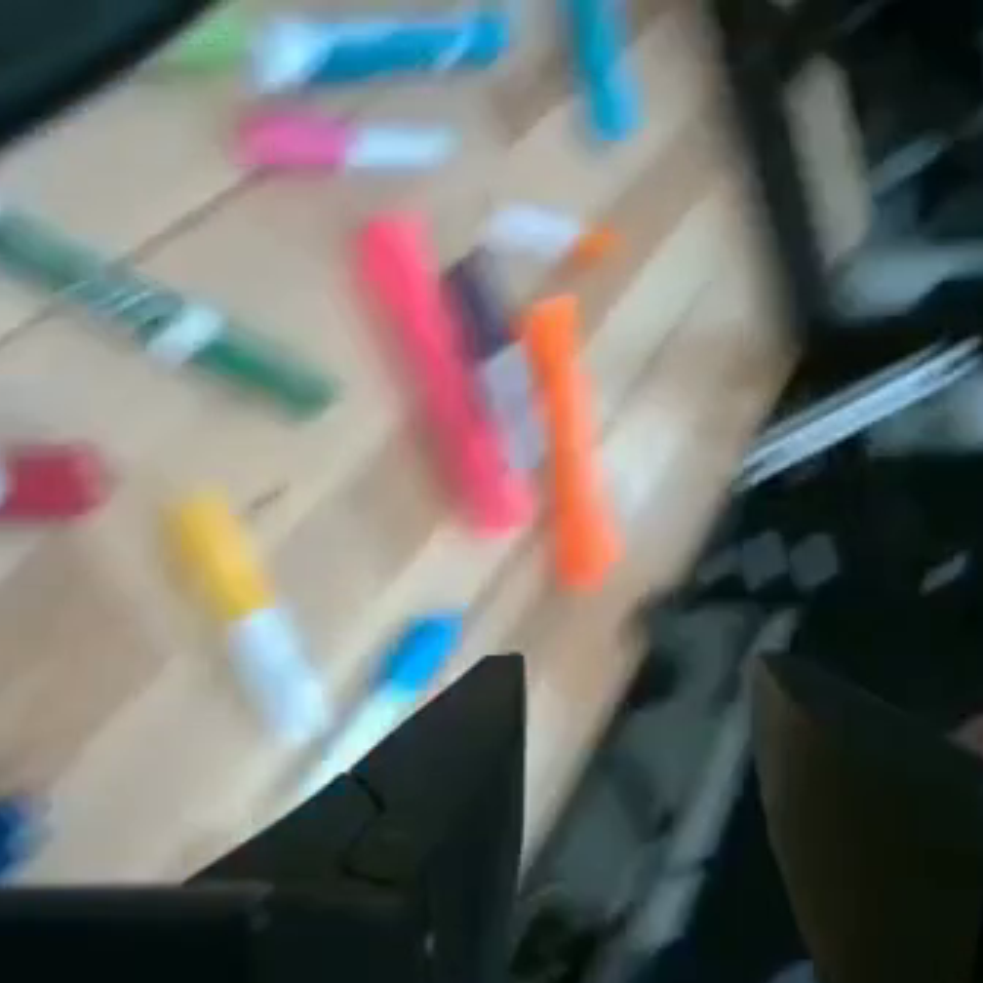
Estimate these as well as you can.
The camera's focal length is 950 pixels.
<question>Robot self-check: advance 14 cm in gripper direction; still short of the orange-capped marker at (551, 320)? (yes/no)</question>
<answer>yes</answer>
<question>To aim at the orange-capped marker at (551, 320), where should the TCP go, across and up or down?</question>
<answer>left: 1.5 cm and up: 0.7 cm</answer>
